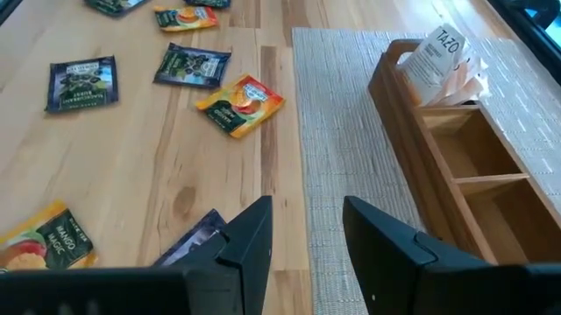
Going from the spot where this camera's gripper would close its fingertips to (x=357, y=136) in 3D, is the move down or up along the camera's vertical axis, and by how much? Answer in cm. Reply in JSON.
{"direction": "up", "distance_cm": 4.1}

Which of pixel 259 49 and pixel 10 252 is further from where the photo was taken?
pixel 259 49

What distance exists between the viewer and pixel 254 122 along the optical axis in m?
0.293

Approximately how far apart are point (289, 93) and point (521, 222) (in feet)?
0.816

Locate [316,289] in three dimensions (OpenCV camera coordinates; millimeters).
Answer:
(23, 98, 213)

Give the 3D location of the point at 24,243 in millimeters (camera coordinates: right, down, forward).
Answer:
(-191, 63, 207)

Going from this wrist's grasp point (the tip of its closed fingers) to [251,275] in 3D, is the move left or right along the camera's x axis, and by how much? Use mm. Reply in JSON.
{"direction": "left", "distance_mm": 19}

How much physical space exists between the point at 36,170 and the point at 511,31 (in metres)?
0.648

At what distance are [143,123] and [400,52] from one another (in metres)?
0.273

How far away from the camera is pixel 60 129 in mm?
267

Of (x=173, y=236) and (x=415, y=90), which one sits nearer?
(x=173, y=236)

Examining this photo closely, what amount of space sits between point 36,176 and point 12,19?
0.804 ft

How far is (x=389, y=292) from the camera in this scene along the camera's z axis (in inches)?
2.82

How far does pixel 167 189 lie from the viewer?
246 mm

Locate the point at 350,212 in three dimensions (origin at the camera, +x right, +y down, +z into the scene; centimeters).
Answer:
(2.2, 1.9, 9.9)

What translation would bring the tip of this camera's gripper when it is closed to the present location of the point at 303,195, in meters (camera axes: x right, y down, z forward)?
(0.005, 0.015, 0.147)

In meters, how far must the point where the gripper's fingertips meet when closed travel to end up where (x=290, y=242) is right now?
0.132

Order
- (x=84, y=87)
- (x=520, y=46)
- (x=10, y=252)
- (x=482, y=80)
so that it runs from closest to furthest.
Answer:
(x=10, y=252) < (x=482, y=80) < (x=84, y=87) < (x=520, y=46)

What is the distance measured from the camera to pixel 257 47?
0.366 meters

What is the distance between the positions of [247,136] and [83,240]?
0.159 metres

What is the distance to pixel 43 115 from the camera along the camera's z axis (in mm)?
275

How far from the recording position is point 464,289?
0.153ft

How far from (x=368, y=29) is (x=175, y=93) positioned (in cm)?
28.8

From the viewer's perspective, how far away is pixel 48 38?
1.101ft

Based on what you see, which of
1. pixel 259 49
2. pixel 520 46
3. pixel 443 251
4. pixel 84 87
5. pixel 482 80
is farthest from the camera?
pixel 520 46

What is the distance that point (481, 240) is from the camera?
7.93 inches

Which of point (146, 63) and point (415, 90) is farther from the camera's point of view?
point (146, 63)
